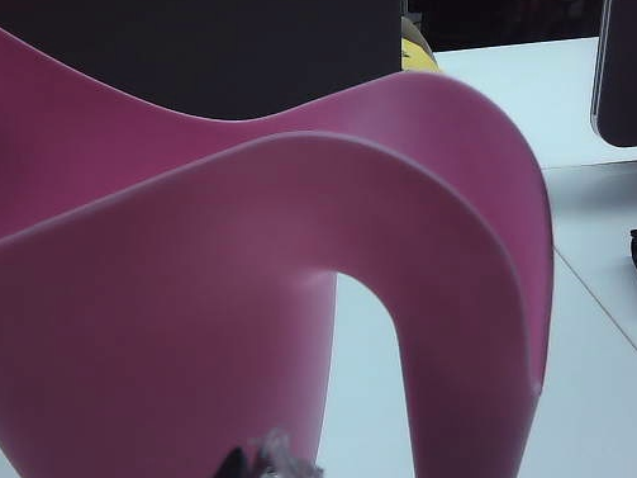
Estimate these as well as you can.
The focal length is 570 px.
Need the farther of the point at (228, 110) and the point at (576, 95) from the camera.
Answer:
The point at (576, 95)
Judging by depth only, is the point at (497, 93) nearer to the viewer than the point at (75, 42)? Write 1 for yes and 0 for no.
Answer:
0
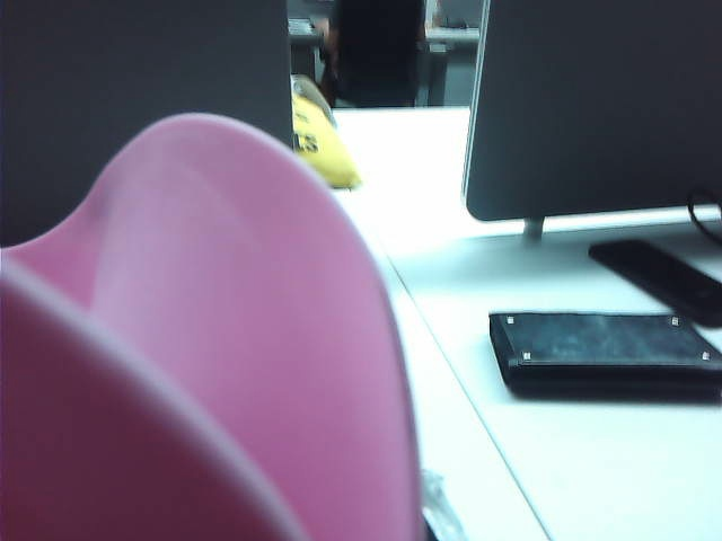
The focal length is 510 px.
Need the farther of the point at (500, 362) and the point at (610, 448) from the camera.
Answer:
The point at (500, 362)
Judging by depth only, is the point at (582, 420) nearer to the viewer than the point at (602, 275)? Write 1 for yes and 0 for no.
Answer:
1
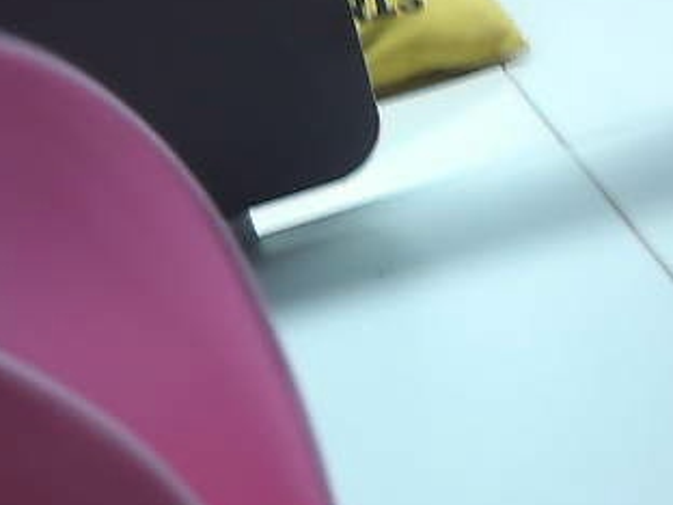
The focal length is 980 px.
Need the farther of the point at (294, 5) and the point at (574, 11) from the camera.
Answer:
The point at (574, 11)
Judging by depth only, is the point at (441, 100) nearer to the viewer than the point at (344, 290)? Write 1 for yes and 0 for no.
Answer:
0
